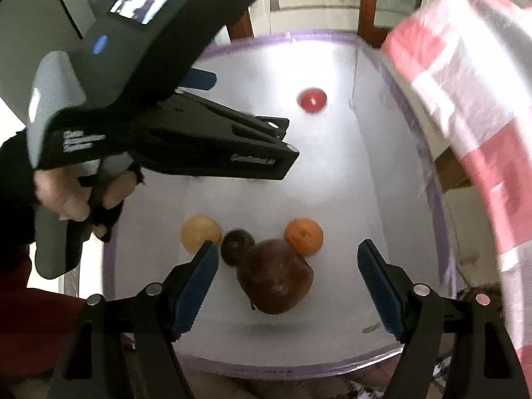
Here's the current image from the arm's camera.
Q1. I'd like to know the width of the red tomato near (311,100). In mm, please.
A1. 40 mm

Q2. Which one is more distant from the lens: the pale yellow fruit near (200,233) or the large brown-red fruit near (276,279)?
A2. the pale yellow fruit

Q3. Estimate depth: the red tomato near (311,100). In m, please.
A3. 0.305 m

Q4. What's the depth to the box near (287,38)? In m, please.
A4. 0.240 m

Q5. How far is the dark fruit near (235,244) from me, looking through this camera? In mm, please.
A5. 223 mm

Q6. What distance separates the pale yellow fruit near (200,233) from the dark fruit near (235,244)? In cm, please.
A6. 3.9 cm

